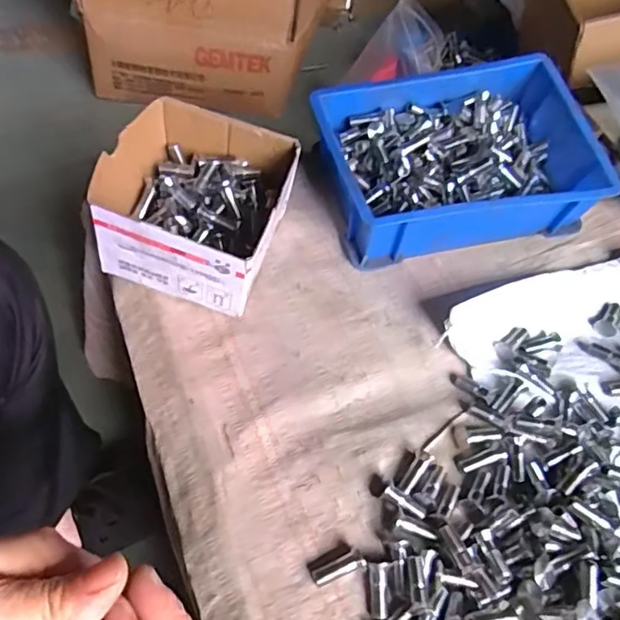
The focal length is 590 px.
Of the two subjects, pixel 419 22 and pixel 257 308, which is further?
pixel 419 22

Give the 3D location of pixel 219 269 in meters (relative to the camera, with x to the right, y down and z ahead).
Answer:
(-0.069, -0.031, 0.447)

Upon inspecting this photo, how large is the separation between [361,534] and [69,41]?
3.653 ft

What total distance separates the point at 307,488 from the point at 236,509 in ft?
0.18

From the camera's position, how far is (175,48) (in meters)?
1.00

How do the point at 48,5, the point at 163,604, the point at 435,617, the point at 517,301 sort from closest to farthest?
the point at 163,604, the point at 435,617, the point at 517,301, the point at 48,5

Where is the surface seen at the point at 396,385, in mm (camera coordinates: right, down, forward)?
(74, 64, 498)

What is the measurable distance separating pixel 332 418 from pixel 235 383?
8.4 cm

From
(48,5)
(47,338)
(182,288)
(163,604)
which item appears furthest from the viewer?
(48,5)

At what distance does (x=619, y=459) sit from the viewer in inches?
18.75

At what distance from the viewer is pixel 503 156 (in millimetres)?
588

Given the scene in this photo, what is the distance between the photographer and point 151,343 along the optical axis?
480mm

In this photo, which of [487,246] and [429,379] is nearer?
[429,379]

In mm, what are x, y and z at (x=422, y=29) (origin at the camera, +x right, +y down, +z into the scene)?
(191, -474, 997)

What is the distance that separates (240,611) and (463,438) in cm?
21.4

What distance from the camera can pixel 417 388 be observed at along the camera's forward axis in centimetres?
50.1

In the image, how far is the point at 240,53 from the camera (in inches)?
39.69

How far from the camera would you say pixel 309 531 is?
0.42 m

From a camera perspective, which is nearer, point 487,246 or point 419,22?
point 487,246

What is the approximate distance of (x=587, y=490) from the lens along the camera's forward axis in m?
0.45

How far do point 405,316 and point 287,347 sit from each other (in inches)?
4.53

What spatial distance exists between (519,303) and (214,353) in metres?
0.28

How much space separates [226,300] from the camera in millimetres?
483
